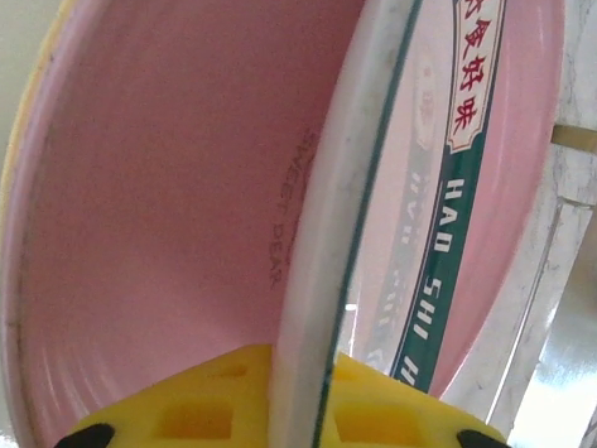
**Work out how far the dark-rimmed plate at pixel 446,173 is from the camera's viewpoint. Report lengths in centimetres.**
18 cm.

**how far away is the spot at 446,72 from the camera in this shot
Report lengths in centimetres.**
15 cm, roughly.

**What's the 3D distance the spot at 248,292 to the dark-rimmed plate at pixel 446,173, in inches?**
About 3 in.

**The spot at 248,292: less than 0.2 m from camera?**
yes

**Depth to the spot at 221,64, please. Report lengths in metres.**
The camera is 0.11 m from the spot at 221,64.

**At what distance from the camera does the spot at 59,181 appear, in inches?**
Its depth is about 4 in.

